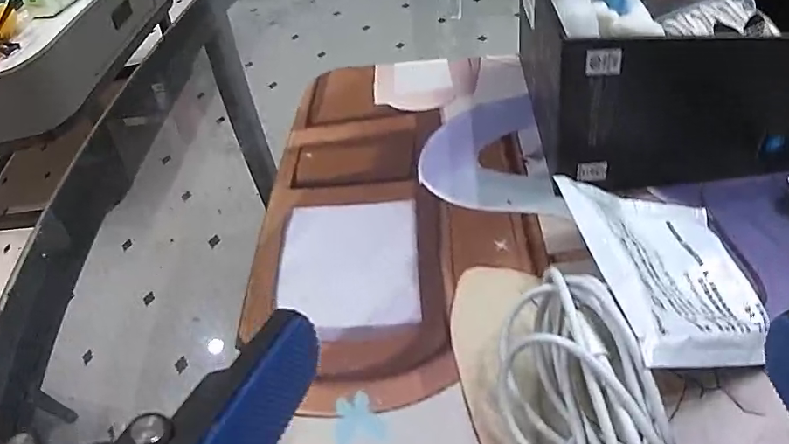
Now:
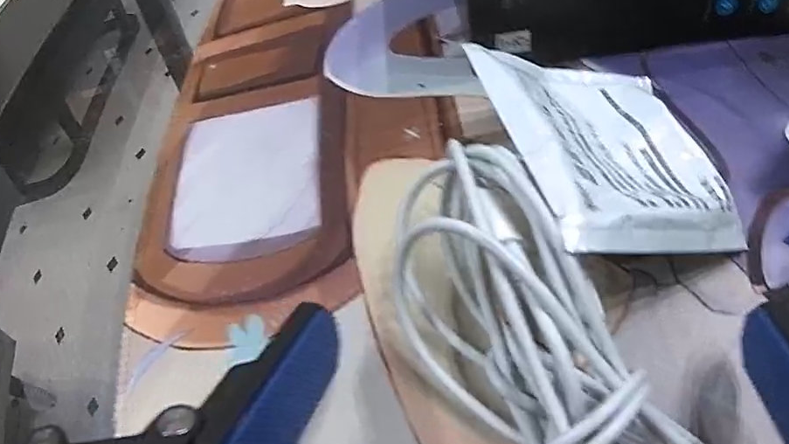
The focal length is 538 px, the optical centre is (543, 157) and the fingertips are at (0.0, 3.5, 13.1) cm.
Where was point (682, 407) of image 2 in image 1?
out of view
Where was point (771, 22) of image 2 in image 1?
out of view
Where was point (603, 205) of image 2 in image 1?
[671, 329]
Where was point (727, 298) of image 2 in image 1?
[757, 401]
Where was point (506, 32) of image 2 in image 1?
[587, 163]
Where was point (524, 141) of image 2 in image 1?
[609, 271]
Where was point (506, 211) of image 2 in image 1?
[596, 331]
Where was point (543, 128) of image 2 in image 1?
[624, 260]
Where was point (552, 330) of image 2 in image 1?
[630, 425]
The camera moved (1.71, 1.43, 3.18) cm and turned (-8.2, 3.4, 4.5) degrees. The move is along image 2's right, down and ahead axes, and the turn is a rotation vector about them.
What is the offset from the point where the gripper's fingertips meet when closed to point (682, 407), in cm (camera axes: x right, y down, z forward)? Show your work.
In image 1: out of view, so can't triangulate
Depth ~ 11.6 cm
Right of the camera ~ 3.3 cm
Down from the camera ~ 6.0 cm
From the fingertips = (right, down, depth) - fingertips = (3.3, 6.0, 11.6) - (0.0, 3.5, 13.1) = (3.3, 2.5, -1.5) cm
Is that point where the fingertips would close? no
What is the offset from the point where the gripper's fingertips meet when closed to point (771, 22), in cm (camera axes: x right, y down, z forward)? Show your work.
In image 1: out of view, so can't triangulate
Depth ~ 21.3 cm
Right of the camera ~ 9.9 cm
Down from the camera ~ -5.8 cm
From the fingertips = (right, down, depth) - fingertips = (9.9, -5.8, 21.3) - (0.0, 3.5, 13.1) = (9.9, -9.3, 8.2) cm
Is that point where the fingertips would close? no
